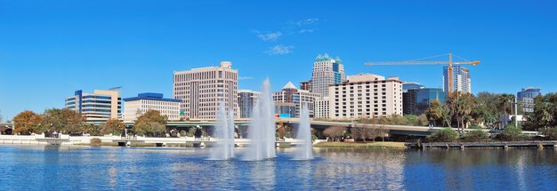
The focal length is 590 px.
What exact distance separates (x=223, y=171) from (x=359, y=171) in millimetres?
15211

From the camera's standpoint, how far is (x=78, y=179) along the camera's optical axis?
56062 mm

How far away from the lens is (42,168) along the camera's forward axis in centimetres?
6838

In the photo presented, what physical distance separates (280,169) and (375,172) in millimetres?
11052

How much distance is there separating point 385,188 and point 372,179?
7477mm

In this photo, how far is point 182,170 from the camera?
67.9 m

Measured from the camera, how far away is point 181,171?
6525 centimetres

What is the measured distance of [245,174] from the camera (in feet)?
200

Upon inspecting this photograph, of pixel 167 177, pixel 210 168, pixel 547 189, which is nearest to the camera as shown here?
pixel 547 189

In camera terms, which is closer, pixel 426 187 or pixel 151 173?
pixel 426 187

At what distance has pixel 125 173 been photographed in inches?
2459

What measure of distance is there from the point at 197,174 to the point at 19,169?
21.5 meters

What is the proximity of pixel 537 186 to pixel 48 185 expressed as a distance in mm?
42198

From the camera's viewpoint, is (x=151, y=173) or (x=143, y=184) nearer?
(x=143, y=184)

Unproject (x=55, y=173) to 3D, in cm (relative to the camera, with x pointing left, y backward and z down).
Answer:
(2334, -6159, 820)

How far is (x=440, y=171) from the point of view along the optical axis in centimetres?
6712

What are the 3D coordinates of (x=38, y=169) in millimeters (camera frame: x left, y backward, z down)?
(27340, -67062, 8420)

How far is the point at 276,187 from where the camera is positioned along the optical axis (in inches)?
1937

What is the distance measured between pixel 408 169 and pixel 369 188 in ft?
75.5

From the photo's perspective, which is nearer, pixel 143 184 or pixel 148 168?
pixel 143 184

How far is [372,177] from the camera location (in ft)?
195

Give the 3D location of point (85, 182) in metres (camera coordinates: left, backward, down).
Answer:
(17.37, -53.03, 7.86)

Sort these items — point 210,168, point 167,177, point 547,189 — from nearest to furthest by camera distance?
point 547,189, point 167,177, point 210,168
